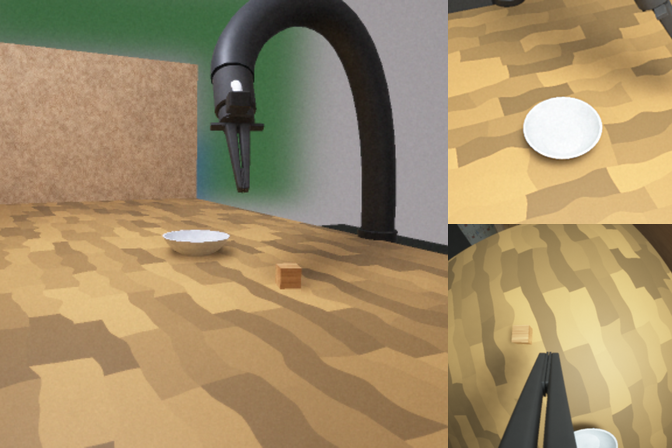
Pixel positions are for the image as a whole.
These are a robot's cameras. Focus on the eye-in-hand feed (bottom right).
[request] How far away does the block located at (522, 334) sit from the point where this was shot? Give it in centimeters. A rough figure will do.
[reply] About 22 cm
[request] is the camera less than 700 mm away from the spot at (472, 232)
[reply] No
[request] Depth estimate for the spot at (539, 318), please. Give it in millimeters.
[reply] About 261 mm
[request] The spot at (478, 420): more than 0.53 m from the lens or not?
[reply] No
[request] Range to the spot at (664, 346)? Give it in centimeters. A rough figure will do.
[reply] About 25 cm
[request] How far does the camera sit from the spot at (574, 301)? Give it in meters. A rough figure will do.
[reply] About 0.27 m
